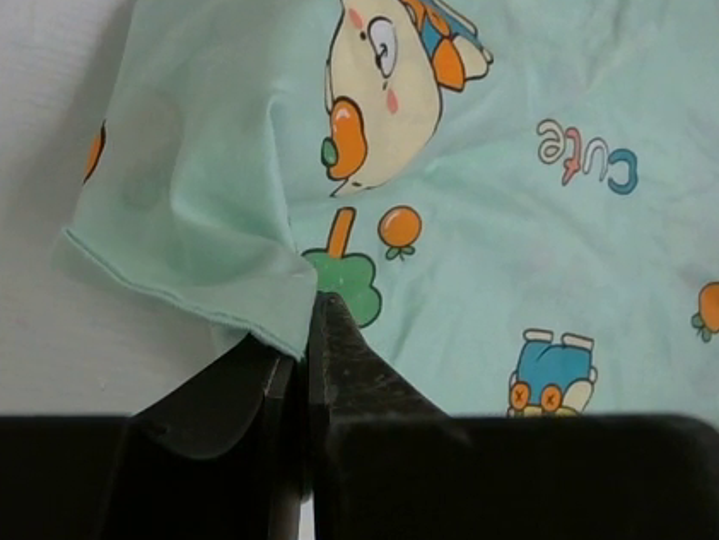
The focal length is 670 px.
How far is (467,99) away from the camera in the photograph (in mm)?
285

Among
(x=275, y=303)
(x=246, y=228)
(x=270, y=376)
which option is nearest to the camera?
(x=270, y=376)

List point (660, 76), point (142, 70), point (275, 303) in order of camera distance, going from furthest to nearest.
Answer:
point (660, 76)
point (142, 70)
point (275, 303)

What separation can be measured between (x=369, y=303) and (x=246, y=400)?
0.659ft

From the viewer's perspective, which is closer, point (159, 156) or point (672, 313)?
point (159, 156)

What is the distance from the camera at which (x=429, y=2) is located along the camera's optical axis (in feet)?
0.912

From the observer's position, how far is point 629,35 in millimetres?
379

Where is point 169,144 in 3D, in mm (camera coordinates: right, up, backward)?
(-56, 37, -192)

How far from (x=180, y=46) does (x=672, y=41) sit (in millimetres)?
320

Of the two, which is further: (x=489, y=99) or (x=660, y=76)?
(x=660, y=76)

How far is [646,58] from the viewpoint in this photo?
38.8 cm

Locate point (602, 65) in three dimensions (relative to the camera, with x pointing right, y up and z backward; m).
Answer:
(0.133, 0.112, -0.365)

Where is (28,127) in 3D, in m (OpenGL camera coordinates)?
(-0.109, 0.047, -0.211)

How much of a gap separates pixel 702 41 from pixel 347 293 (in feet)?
1.002

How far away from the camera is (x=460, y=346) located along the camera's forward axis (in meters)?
0.316

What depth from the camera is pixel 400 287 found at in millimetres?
295

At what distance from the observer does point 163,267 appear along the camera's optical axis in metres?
0.180

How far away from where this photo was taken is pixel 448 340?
31.2 cm

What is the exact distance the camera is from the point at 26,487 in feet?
0.104

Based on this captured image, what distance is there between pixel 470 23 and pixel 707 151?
218 mm

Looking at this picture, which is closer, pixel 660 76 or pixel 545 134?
pixel 545 134

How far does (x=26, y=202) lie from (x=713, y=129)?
0.404 metres

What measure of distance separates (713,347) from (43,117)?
0.412m
